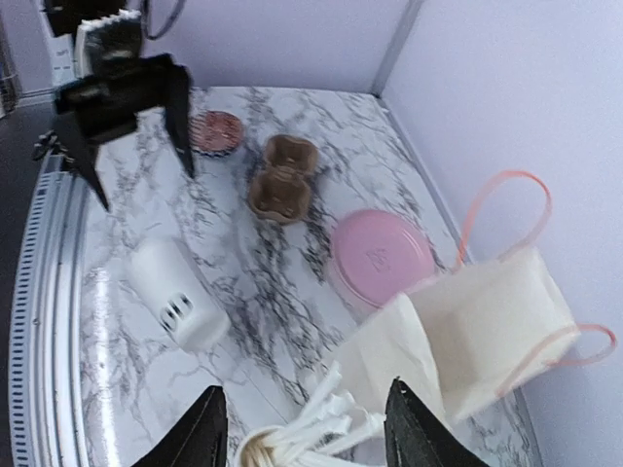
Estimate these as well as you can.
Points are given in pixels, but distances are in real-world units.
Report the point-to-point distance between pixel (x=145, y=317) and pixel (x=500, y=194). Round it.
Just about 66 centimeters.
Not the pixel distance, the real one: how far is pixel (x=470, y=233) from pixel (x=267, y=217)? Round it.
The distance is about 44 centimeters.
distance camera pixel (x=279, y=35)
Round it.
The depth is 74 centimeters.
Measure the straight-line distance from pixel (x=311, y=140) to pixel (x=283, y=341). Round it.
Approximately 44 centimeters.
closer one? pixel (x=283, y=341) / pixel (x=500, y=194)
Going with pixel (x=283, y=341).
Tell me which of pixel (x=311, y=140) and pixel (x=267, y=217) is more distant from the lens.
Looks like pixel (x=311, y=140).
depth from camera for pixel (x=470, y=233)
Round it.
About 66 centimeters.
does pixel (x=145, y=317) exceed 34 centimeters in distance from the camera
(yes/no)
Yes
